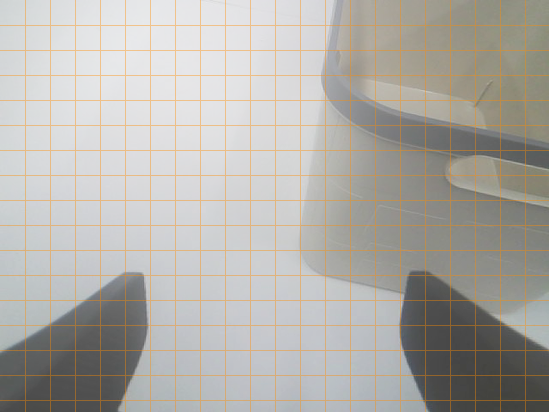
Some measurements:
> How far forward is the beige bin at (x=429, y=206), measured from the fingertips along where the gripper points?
The beige bin at (x=429, y=206): 158 mm.
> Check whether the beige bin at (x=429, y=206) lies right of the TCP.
yep
